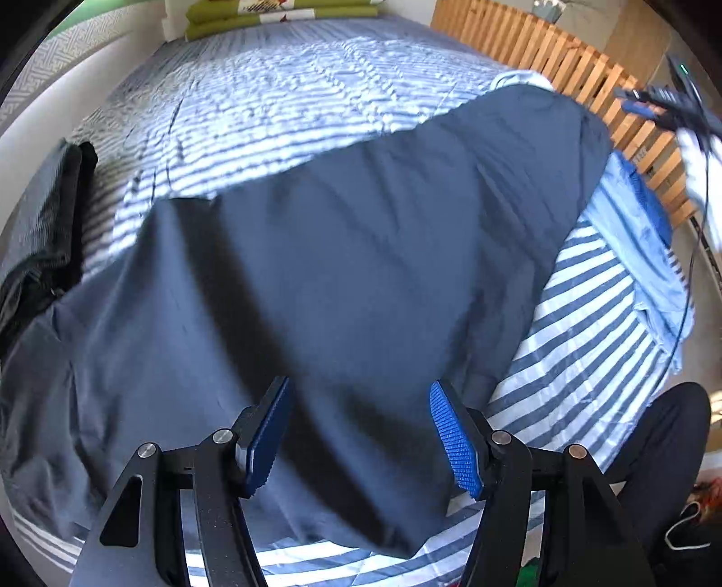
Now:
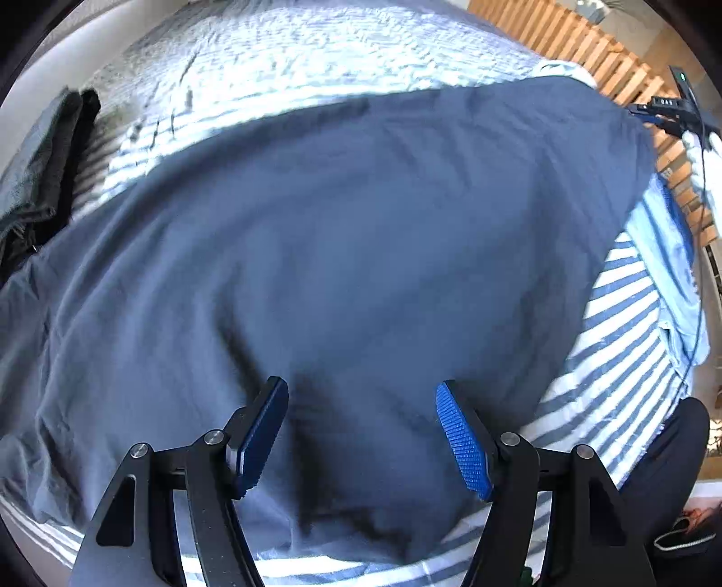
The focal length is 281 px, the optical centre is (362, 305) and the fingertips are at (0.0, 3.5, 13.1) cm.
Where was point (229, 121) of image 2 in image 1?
[219, 172]
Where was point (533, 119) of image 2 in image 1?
[489, 134]
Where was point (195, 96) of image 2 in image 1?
[185, 148]
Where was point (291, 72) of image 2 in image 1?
[268, 121]
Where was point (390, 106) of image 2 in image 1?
[359, 150]
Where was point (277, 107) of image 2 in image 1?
[259, 157]
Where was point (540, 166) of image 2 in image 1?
[497, 180]
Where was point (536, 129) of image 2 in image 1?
[492, 144]
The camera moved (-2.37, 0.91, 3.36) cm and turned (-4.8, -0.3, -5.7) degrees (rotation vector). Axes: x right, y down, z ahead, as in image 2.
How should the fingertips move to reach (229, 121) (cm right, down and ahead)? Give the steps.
Match in image 1: (219, 172)
Lens distortion: too large to triangulate
Estimated depth ≈ 13.9 cm
Right of the camera ≈ -8.7 cm
Down from the camera ≈ -12.0 cm
Offset = (right, down, depth) − fingertips = (-8.7, -12.0, 13.9) − (0.0, 3.5, 13.1) = (-8.7, -15.5, 0.8) cm
Between the fingers? no
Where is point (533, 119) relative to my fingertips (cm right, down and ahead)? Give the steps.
Match in image 1: (489, 134)
Lens distortion: too large to triangulate
Estimated depth ≈ 17.6 cm
Right of the camera ≈ 15.5 cm
Down from the camera ≈ -16.8 cm
Offset = (right, down, depth) − fingertips = (15.5, -16.8, 17.6) − (0.0, 3.5, 13.1) = (15.5, -20.3, 4.5) cm
Between the fingers? no
